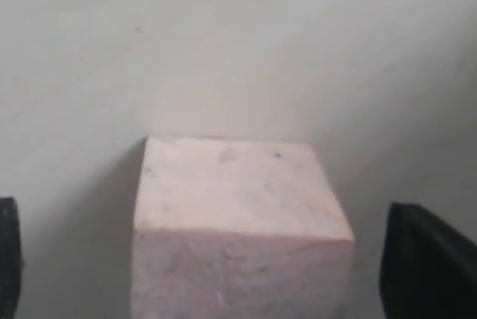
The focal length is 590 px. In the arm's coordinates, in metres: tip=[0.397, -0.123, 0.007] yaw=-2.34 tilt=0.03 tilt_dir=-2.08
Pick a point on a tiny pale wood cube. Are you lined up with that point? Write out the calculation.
Tiny pale wood cube: pixel (235, 260)
Going straight down, the gripper lands at: (210, 245)
Error right in the picture ≈ 0.003 m
Error up in the picture ≈ 0.010 m (measured parallel to the ground, though from here the point appears below the landing spot)
Picture right, in the arm's axes = (cos(yaw), sin(yaw)) = (cos(-2.34), sin(-2.34)) = (-0.696, -0.718)
Picture up, in the arm's axes = (-sin(yaw), cos(yaw)) = (0.718, -0.696)
Move = error right · picture right + error up · picture up = 0.003 · (-0.696, -0.718) + 0.010 · (0.718, -0.696) = (0.005, -0.009) m
Target = tip + move = (0.397, -0.123) + (0.005, -0.009) = (0.402, -0.132) m
Distance to move = √(0.005² + (-0.009)²) = 0.010 m
Lined up (within 0.02 m)? 0.010 < 0.02, so yes
